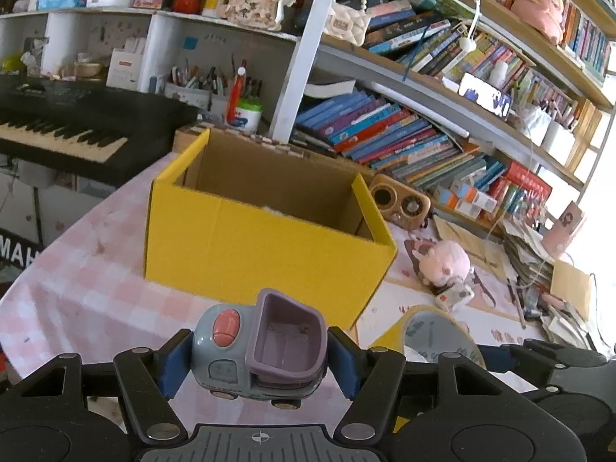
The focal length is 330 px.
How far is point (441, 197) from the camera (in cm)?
79.3
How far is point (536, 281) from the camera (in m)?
0.612
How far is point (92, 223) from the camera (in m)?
0.389
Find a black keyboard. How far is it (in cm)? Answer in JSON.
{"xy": [30, 121], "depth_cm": 58.4}
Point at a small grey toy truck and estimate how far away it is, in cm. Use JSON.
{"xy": [259, 350], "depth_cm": 11.6}
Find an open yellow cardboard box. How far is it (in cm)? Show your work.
Location: (266, 232)
Edges: (150, 197), (394, 258)
Size in the image = sqrt((394 - 150)^2 + (258 - 197)^2) = 252 px
Real size: about 23.4 cm
Depth = focal length * real size / size in the image = 330 * 23.4 / 252 = 30.6 cm
